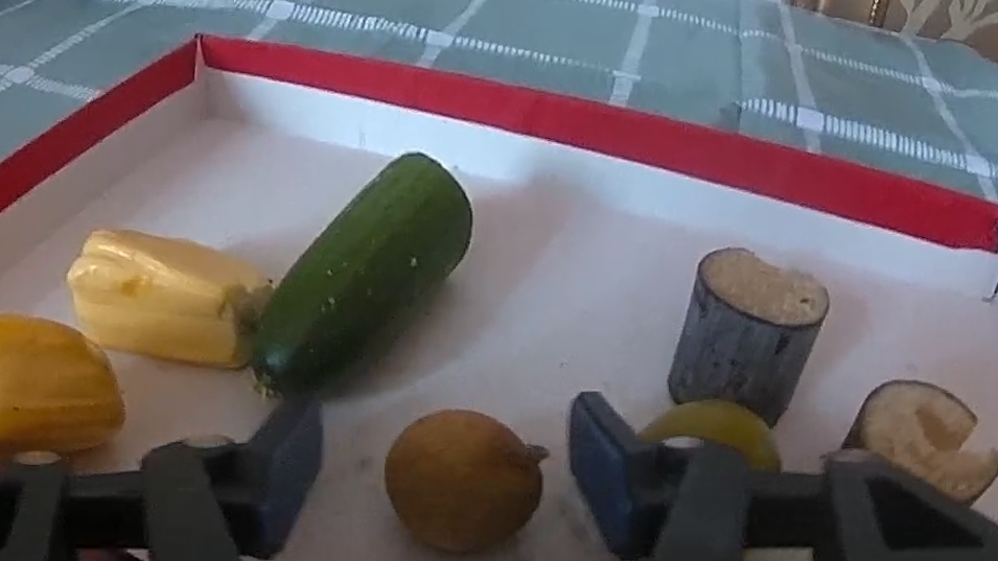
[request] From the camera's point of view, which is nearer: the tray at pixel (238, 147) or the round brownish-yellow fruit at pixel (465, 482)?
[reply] The round brownish-yellow fruit.
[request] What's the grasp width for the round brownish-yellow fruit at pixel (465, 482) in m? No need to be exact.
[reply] About 0.03 metres.
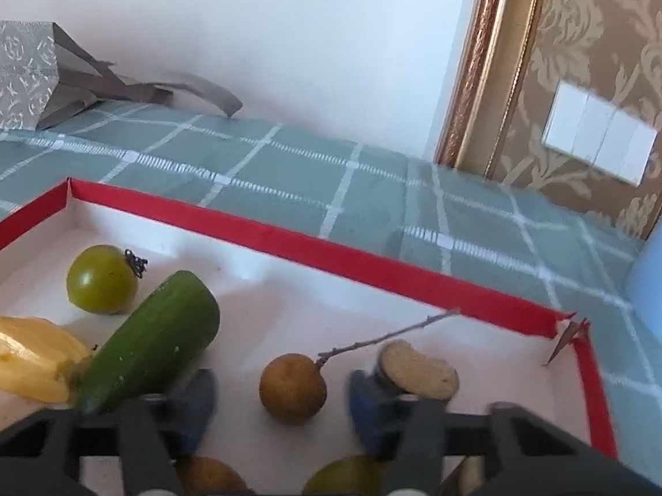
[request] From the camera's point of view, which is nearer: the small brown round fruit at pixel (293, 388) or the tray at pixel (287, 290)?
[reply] The small brown round fruit.
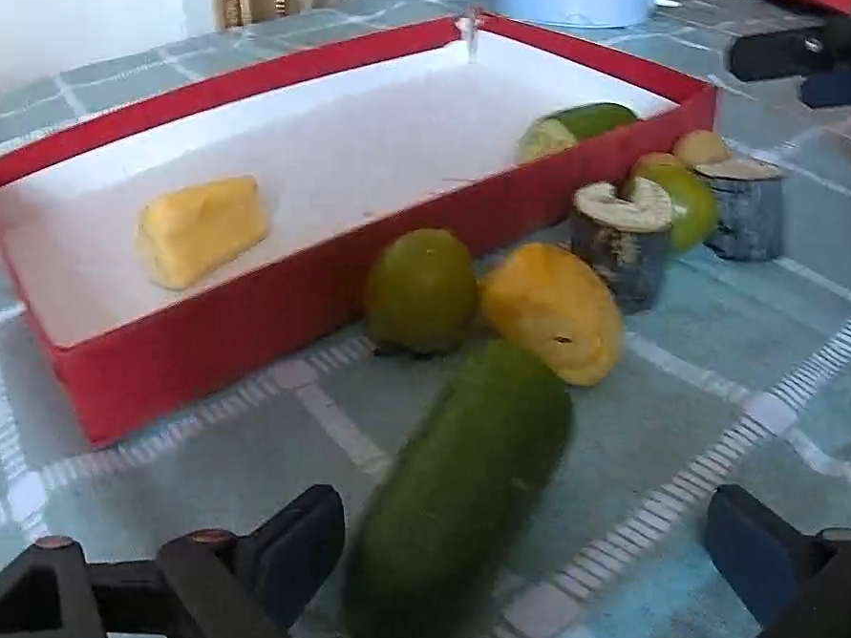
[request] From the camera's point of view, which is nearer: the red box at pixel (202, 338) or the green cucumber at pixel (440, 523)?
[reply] The green cucumber.
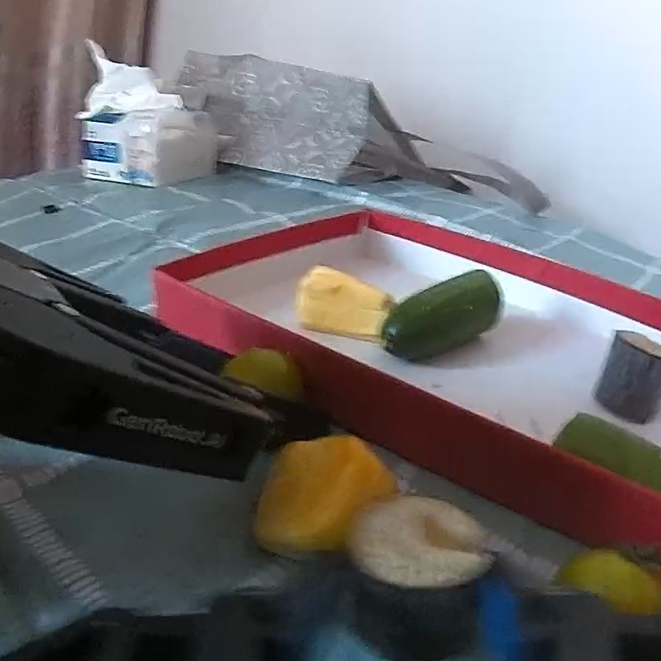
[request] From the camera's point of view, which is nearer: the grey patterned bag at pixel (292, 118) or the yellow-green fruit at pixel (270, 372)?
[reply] The yellow-green fruit.
